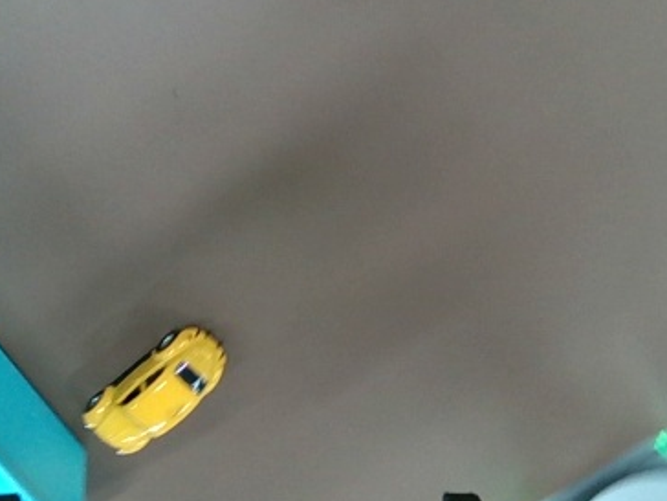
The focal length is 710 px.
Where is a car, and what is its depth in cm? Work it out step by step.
Position in the image: (158, 388)
Opposite edges: (100, 440), (218, 341)
Span in the image = sqrt((218 - 100)**2 + (440 - 341)**2) = 154 px
Real span ~ 10.6 cm
Distance = focal length * real span / span in the image = 710 * 10.6 / 154 = 48.9 cm
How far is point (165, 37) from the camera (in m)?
0.42
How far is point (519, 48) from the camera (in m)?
0.45
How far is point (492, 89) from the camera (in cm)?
45.7
